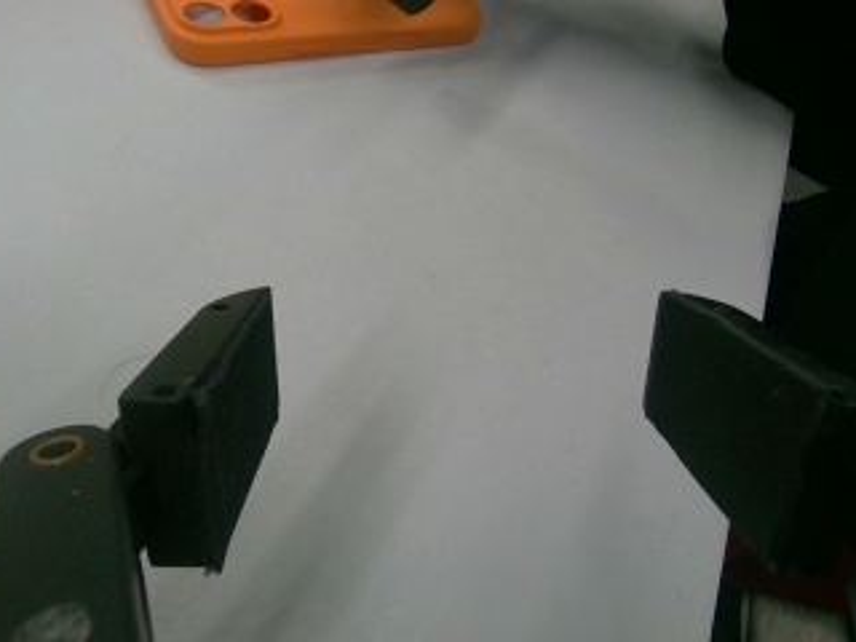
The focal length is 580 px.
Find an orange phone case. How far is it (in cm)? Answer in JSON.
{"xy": [220, 33], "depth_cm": 23.2}
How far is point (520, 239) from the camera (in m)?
0.22
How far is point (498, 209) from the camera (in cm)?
23.0
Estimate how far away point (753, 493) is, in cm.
7.9
